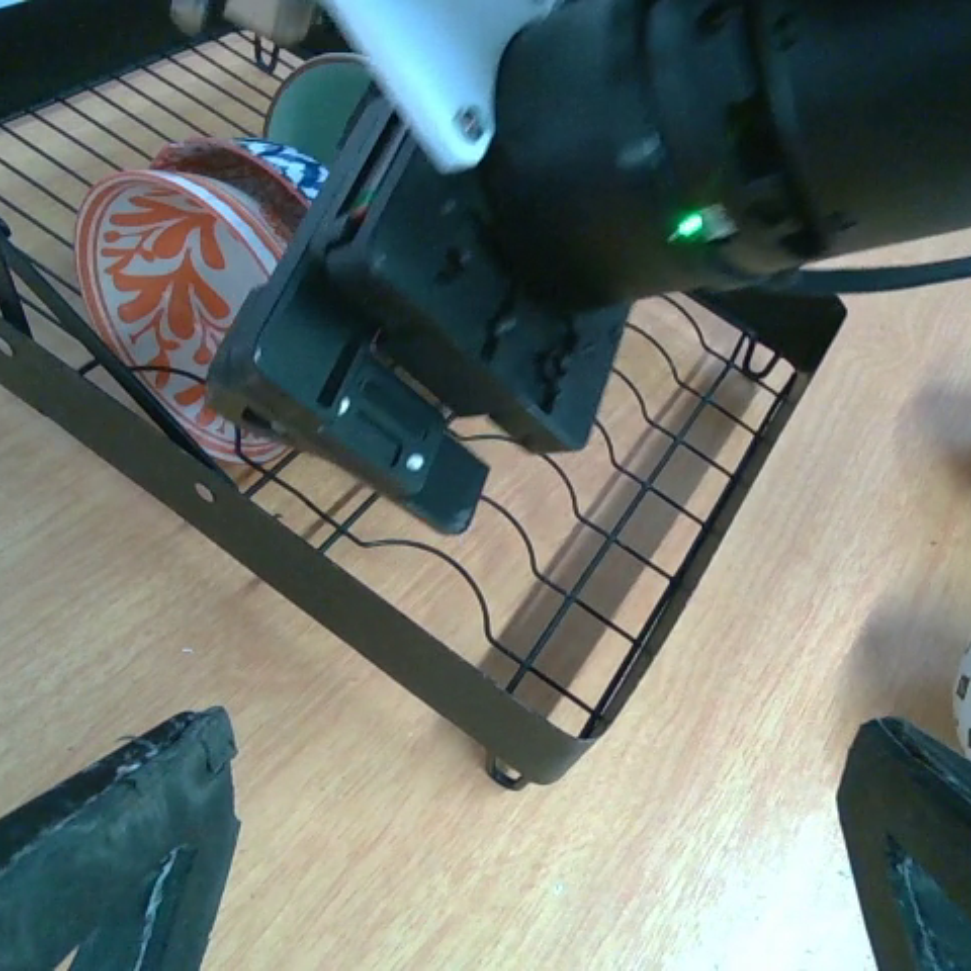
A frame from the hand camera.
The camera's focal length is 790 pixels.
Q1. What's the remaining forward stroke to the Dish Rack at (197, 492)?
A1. 0.17 meters

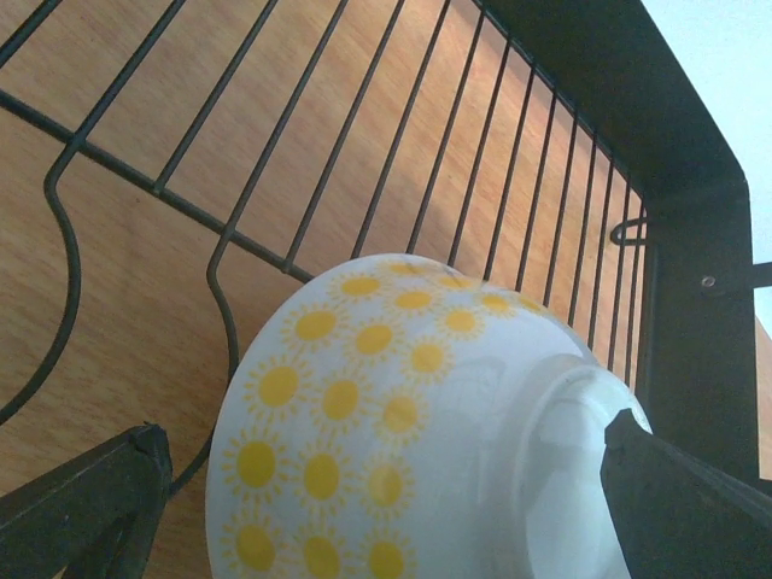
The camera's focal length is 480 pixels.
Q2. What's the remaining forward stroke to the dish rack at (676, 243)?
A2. 0.18 meters

